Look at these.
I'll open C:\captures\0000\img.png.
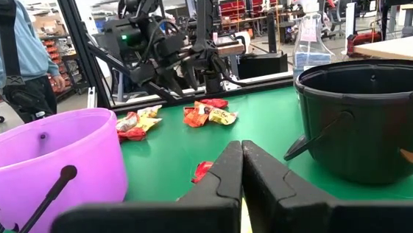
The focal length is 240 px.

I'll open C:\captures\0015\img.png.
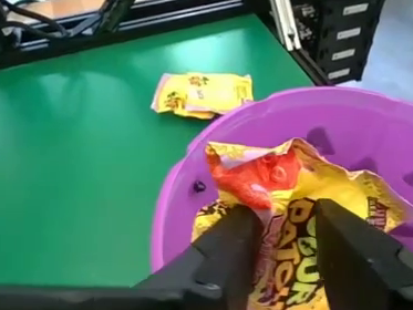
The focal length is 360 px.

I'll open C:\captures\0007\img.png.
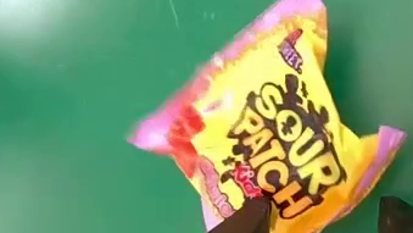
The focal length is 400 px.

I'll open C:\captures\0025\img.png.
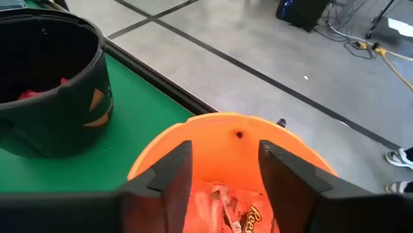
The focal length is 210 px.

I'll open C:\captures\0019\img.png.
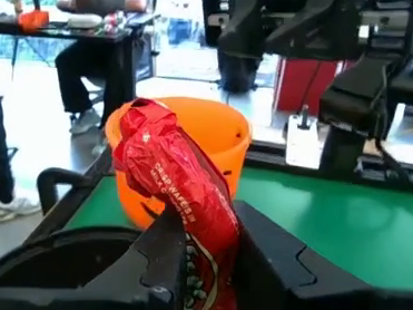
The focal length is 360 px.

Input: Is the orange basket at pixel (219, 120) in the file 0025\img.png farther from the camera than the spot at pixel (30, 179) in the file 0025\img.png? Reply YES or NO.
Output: NO.
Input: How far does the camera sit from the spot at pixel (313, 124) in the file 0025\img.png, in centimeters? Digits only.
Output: 156.5
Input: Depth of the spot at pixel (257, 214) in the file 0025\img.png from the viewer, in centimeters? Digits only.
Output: 24.8
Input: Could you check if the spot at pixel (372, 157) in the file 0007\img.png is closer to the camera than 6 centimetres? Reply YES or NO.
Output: NO.
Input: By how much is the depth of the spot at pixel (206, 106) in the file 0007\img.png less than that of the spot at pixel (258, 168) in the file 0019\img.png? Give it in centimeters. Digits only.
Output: 49.3
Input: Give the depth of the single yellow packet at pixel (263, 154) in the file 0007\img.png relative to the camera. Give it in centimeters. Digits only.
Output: 10.5
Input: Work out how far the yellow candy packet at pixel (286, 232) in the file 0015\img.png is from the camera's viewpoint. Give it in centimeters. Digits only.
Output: 9.8
